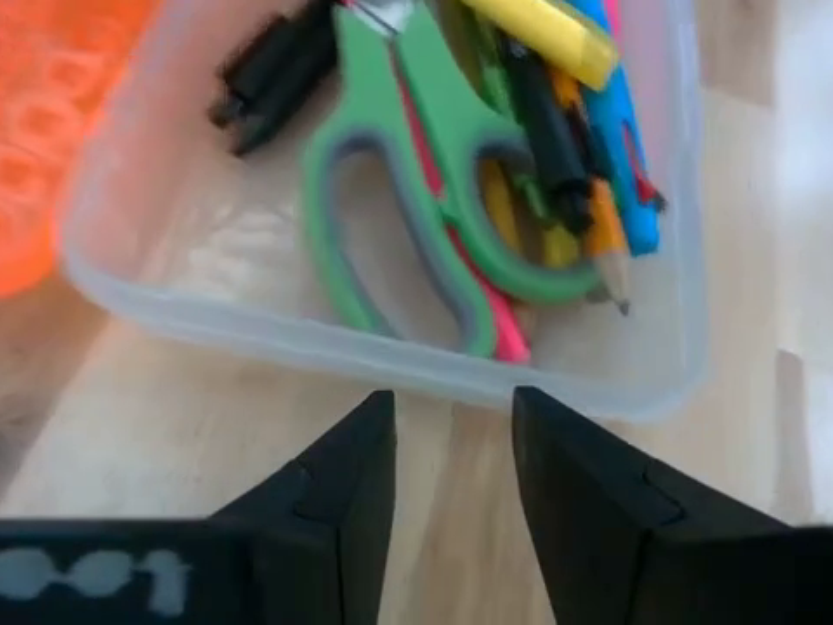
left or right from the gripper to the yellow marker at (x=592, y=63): Right.
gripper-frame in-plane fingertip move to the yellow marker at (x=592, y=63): Right 3.4 cm; up 6.7 cm.
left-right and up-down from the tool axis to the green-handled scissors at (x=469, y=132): Right 0.4 cm; up 5.1 cm.
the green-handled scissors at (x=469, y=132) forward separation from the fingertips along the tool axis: 4.7 cm.
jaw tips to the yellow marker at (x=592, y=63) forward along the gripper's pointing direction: 5.3 cm.
